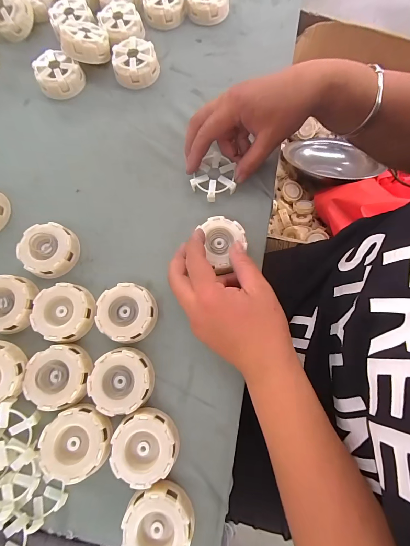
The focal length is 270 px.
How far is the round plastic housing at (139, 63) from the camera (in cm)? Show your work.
Opposite edges: (135, 37), (135, 90)
Real span ≈ 7.3 cm
Apparent span = 90 − 37 = 53 px
Distance = focal length × real span ÷ apparent span = 270 × 7.3 ÷ 53 = 37.2 cm
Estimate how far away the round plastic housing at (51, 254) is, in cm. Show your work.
Opposite edges: (15, 251), (80, 251)
Real span ≈ 7.4 cm
Apparent span = 80 − 15 = 65 px
Distance = focal length × real span ÷ apparent span = 270 × 7.4 ÷ 65 = 30.7 cm
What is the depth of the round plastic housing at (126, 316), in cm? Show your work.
Opposite edges: (95, 313), (158, 313)
Real span ≈ 6.7 cm
Apparent span = 158 − 95 = 63 px
Distance = focal length × real span ÷ apparent span = 270 × 6.7 ÷ 63 = 28.7 cm
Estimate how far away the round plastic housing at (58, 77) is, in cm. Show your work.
Opposite edges: (34, 75), (85, 75)
Real span ≈ 7.0 cm
Apparent span = 85 − 34 = 51 px
Distance = focal length × real span ÷ apparent span = 270 × 7.0 ÷ 51 = 37.1 cm
